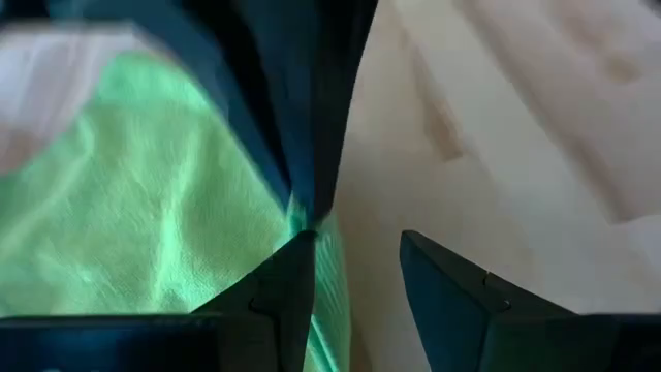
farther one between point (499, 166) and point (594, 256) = point (499, 166)
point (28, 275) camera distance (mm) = 205
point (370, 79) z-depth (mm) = 223
